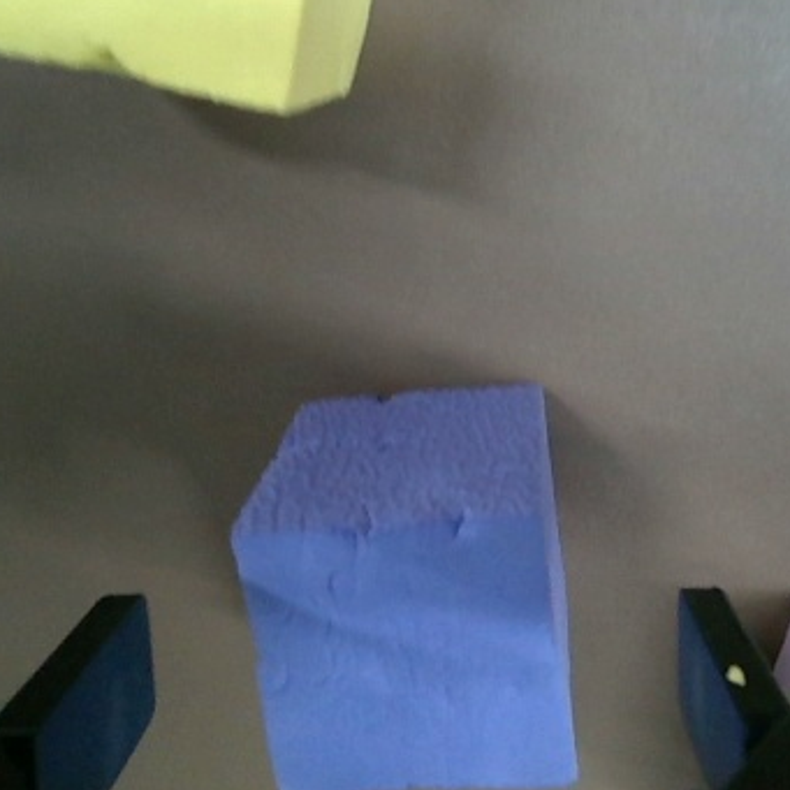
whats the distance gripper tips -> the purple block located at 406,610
1.3 centimeters
